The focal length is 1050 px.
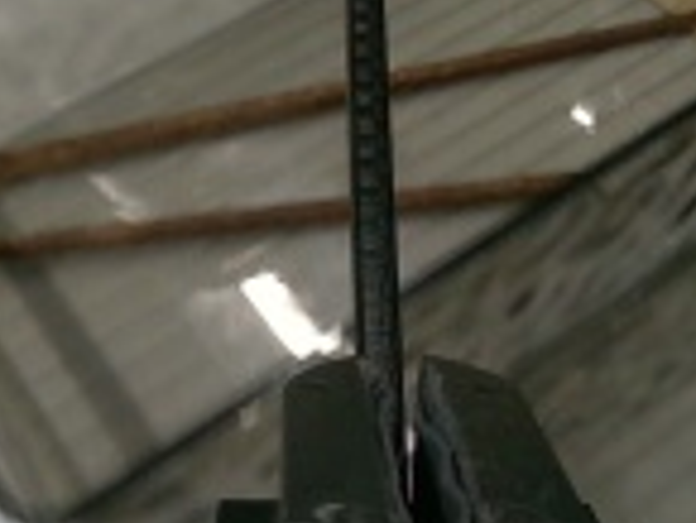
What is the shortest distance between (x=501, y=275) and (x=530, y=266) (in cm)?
1.0

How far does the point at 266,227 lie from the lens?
0.939 ft

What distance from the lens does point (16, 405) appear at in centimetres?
25.5

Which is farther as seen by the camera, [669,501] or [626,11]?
[626,11]

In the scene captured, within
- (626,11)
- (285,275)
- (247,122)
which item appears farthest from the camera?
(626,11)

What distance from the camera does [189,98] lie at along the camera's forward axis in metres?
0.313

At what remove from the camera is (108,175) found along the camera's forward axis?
29.6 centimetres

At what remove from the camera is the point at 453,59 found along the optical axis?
0.317 metres

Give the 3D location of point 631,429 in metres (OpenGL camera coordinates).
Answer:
(0.068, -0.041, -0.252)

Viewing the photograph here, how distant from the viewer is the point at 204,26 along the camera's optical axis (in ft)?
1.073

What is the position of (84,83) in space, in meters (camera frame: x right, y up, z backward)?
(-0.079, 0.052, -0.312)

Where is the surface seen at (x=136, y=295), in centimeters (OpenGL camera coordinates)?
(-5.6, -0.9, -27.3)

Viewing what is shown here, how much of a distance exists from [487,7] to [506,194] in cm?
7.6

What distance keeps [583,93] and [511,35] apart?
31 millimetres

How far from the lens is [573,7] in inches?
13.25

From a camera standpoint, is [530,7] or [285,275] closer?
[285,275]

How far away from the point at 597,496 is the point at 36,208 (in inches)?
6.58

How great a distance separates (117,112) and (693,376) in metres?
0.176

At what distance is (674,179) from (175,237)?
0.129 metres

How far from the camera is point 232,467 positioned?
0.176 m

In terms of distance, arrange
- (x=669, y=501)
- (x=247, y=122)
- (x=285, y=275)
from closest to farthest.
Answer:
(x=669, y=501), (x=285, y=275), (x=247, y=122)

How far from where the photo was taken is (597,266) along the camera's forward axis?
9.15 inches
